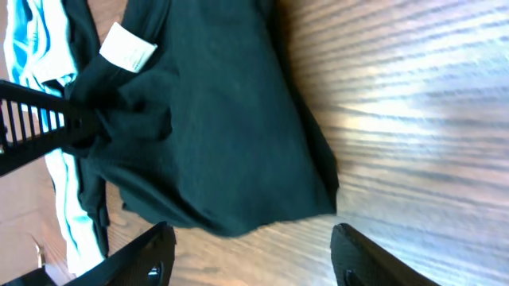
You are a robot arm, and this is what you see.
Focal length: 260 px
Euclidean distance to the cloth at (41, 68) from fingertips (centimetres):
45.0
